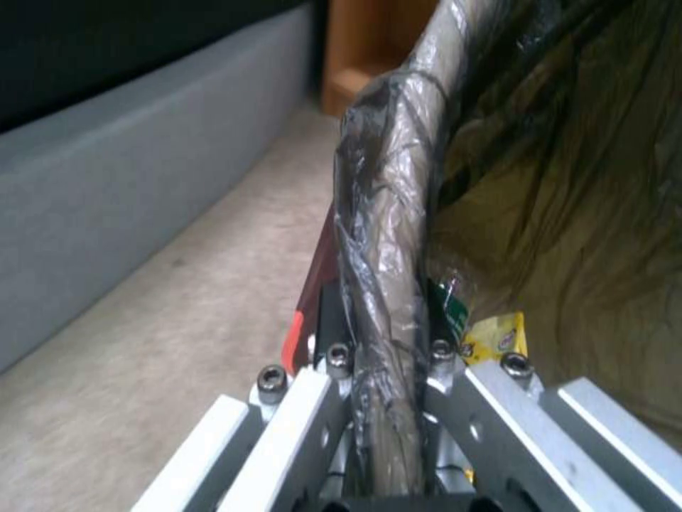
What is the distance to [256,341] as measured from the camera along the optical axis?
47.4 centimetres

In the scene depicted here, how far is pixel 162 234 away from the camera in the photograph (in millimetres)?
500

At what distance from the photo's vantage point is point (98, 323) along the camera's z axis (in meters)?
0.426

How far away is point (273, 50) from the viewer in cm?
59.7

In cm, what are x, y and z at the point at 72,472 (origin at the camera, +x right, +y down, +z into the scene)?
(-26.1, 15.5, 33.9)

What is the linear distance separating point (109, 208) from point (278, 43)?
346 millimetres

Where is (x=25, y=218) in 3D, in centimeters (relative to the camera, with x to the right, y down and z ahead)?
(-30.7, -3.1, 33.9)

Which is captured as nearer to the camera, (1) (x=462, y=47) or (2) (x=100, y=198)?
(1) (x=462, y=47)

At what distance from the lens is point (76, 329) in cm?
41.7

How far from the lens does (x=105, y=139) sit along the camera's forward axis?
0.380 metres

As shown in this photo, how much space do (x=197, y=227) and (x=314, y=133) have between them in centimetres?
32.8

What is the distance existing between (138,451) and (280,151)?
475mm

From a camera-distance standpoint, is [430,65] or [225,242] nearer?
[430,65]

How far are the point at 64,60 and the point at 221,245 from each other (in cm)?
25.6

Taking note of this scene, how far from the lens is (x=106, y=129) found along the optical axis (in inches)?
14.94

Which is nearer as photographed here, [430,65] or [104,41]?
[430,65]

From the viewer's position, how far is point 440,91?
12.9 cm

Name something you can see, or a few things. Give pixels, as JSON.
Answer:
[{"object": "yellow wrapper", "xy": [498, 338]}]
